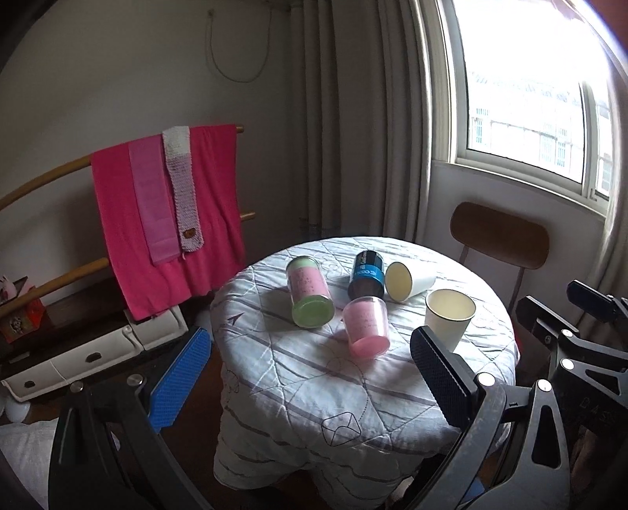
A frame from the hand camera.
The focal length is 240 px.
* **depth diff point [451, 161] - point [298, 316]:** 21.1 inches
* **point [270, 376] depth value:** 11.3 inches
* **viewer distance to point [333, 448]:** 8.3 inches
* **camera distance difference point [308, 68] vs point [484, 335]:** 29.8 inches
